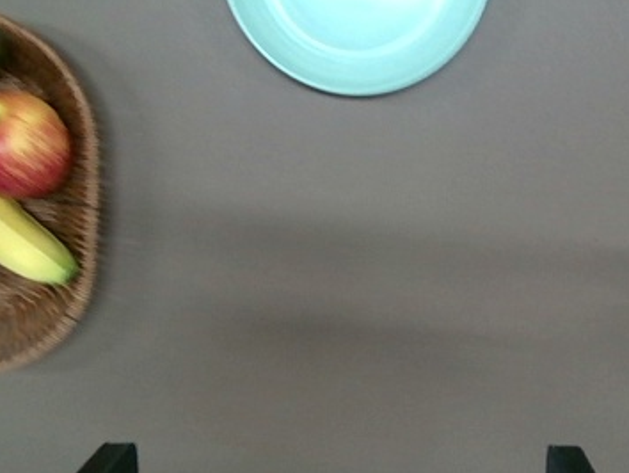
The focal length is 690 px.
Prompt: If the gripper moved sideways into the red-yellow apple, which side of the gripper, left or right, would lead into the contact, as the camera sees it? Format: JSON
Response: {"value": "left"}

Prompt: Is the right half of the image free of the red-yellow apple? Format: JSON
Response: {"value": "yes"}

